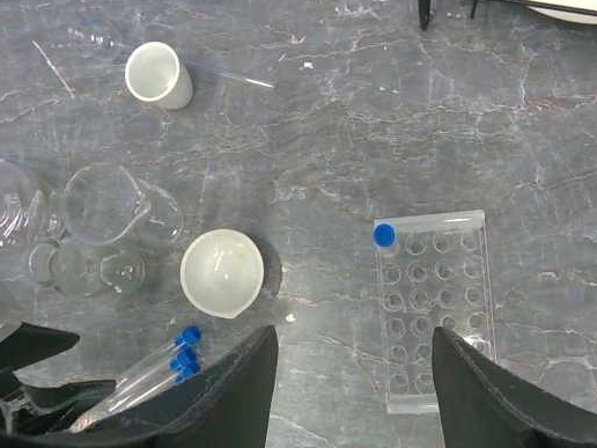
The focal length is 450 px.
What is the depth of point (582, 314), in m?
0.322
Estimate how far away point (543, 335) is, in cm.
32.5
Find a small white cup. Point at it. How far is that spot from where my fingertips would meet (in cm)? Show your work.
Where the fingertips would meet: at (354, 336), depth ≈ 14.9 cm
Small white cup: at (159, 73), depth ≈ 35.3 cm
Ahead = object depth - fingertip depth = 35.3 - 14.9 = 20.4 cm
Right of the fingertips ≈ -15.6 cm
Down from the fingertips ≈ -17.8 cm
Straight-line distance = √(ahead² + right² + down²) = √(20.4² + (-15.6)² + (-17.8)²) = 31.2 cm
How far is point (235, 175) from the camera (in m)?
0.365
